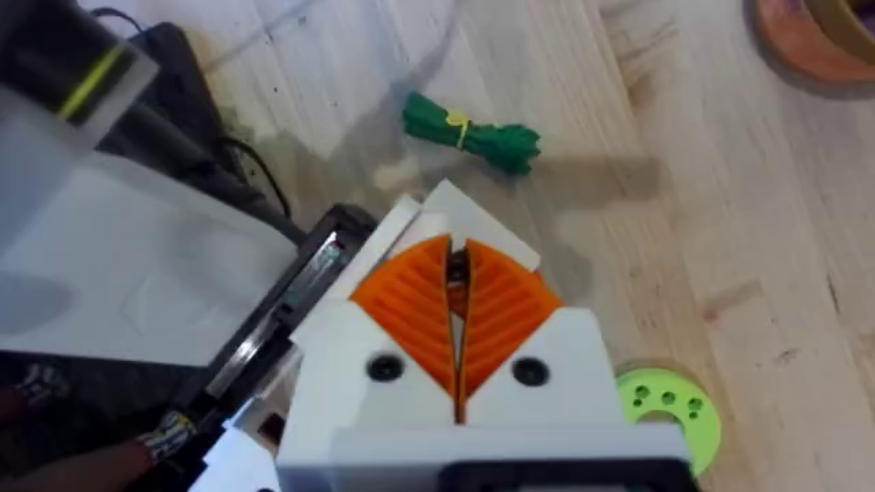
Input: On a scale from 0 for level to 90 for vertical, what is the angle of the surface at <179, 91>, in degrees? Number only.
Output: 8
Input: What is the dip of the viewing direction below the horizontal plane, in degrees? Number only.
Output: 79
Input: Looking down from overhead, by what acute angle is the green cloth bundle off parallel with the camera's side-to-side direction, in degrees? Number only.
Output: 21
